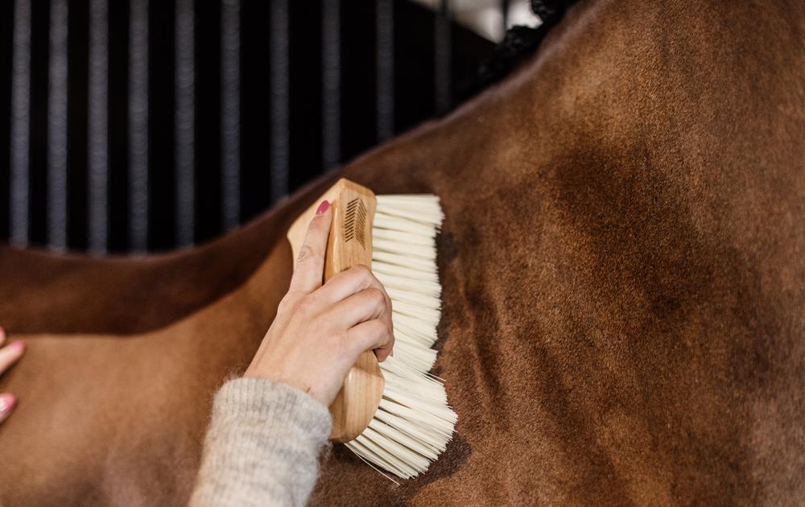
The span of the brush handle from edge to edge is 5 cm.
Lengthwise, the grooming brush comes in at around 21 cm.
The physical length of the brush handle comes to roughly 18 cm.
